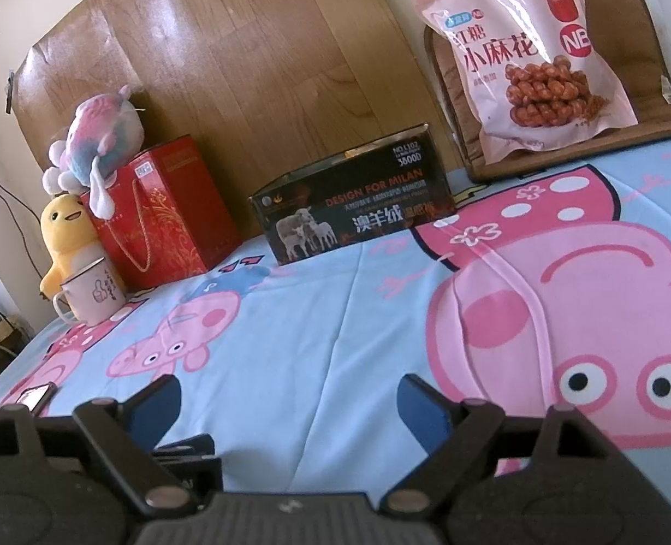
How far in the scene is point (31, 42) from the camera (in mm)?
539

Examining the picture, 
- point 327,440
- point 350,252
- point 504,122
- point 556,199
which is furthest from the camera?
point 504,122

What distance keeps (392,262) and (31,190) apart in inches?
32.64

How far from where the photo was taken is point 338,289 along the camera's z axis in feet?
1.07

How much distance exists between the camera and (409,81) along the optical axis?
1.657 ft

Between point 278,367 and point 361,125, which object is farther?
point 361,125

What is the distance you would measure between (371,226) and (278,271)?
0.359 feet

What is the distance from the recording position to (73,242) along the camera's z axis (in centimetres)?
57.3

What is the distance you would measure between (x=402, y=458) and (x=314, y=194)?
0.28 metres

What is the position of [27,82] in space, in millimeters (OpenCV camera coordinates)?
(-608, -399, 579)

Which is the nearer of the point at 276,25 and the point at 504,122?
the point at 504,122

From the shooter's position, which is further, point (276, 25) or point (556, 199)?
point (276, 25)

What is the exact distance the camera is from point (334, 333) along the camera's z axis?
27.0 cm

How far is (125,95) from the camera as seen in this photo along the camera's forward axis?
0.54 m

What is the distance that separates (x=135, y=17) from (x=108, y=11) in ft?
0.21

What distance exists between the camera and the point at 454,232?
0.33 metres

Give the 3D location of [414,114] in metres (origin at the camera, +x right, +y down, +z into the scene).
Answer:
(0.115, -0.219, 0.532)

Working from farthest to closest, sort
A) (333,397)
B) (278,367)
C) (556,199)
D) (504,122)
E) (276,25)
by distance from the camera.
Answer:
(276,25)
(504,122)
(556,199)
(278,367)
(333,397)

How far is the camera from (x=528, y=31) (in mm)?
370

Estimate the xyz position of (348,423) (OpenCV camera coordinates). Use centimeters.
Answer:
(0.8, 7.5, 19.3)

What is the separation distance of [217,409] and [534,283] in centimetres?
21.4

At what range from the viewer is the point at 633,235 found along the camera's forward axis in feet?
0.71
